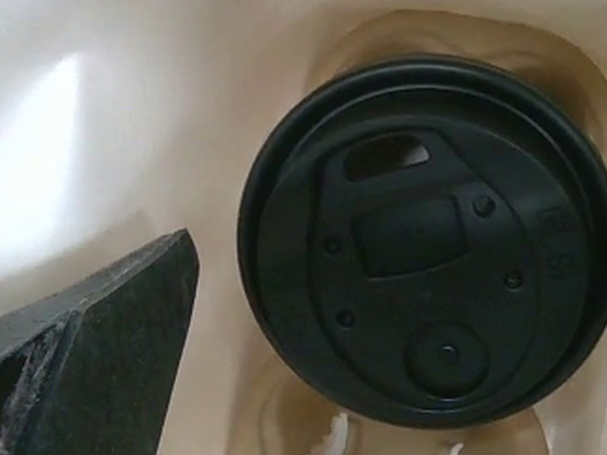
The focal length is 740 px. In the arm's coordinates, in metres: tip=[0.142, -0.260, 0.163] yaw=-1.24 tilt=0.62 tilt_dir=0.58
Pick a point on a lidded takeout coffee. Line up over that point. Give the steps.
Lidded takeout coffee: at (430, 239)
Spot straight below the gripper: (408, 240)
Gap right in the image ≈ 0.004 m
Gap up in the image ≈ 0.001 m
Image right, in the arm's axes = (cos(yaw), sin(yaw)) = (cos(-1.24), sin(-1.24)) = (0.325, -0.946)
Image up, in the arm's axes = (-sin(yaw), cos(yaw)) = (0.946, 0.325)
Move = gap right × image right + gap up × image up = 0.004 × (0.325, -0.946) + 0.001 × (0.946, 0.325) = (0.002, -0.003) m
Target = tip + move = (0.142, -0.260) + (0.002, -0.003) = (0.144, -0.263) m
Length of the move = √(0.002² + (-0.003)²) = 0.004 m
Already lined up (within 0.02 m)? 0.004 < 0.02, so yes
